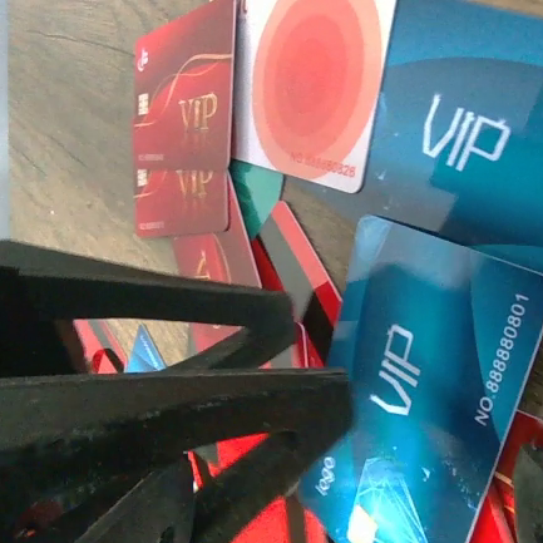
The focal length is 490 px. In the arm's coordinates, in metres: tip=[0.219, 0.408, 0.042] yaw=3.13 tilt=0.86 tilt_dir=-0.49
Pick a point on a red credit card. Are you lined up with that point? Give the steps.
Red credit card: pixel (182, 59)
Spot straight below the gripper: (427, 446)
Gap right in the picture ~ -0.111 m
Gap up in the picture ~ 0.117 m
Picture right, in the arm's axes = (cos(yaw), sin(yaw)) = (cos(3.13), sin(3.13)) = (-1.000, 0.012)
Picture up, in the arm's axes = (-sin(yaw), cos(yaw)) = (-0.012, -1.000)
Move = gap right * picture right + gap up * picture up = -0.111 * (-1.000, 0.012) + 0.117 * (-0.012, -1.000) = (0.110, -0.118) m
Target = tip + move = (0.219, 0.408) + (0.110, -0.118) = (0.329, 0.290) m
Length of the move = sqrt(0.110**2 + (-0.118)**2) = 0.161 m
Lined up (within 0.02 m)? 0.161 >= 0.02, so no
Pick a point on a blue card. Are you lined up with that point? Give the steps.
Blue card: pixel (439, 331)
Spot straight below the gripper: (427, 446)
Gap right in the picture ~ 0.003 m
Gap up in the picture ~ 0.027 m
Picture right, in the arm's axes = (cos(yaw), sin(yaw)) = (cos(3.13), sin(3.13)) = (-1.000, 0.012)
Picture up, in the arm's axes = (-sin(yaw), cos(yaw)) = (-0.012, -1.000)
Move = gap right * picture right + gap up * picture up = 0.003 * (-1.000, 0.012) + 0.027 * (-0.012, -1.000) = (-0.003, -0.027) m
Target = tip + move = (0.219, 0.408) + (-0.003, -0.027) = (0.216, 0.381) m
Length of the move = sqrt((-0.003)**2 + (-0.027)**2) = 0.027 m
Lined up (within 0.02 m)? 0.027 >= 0.02, so no
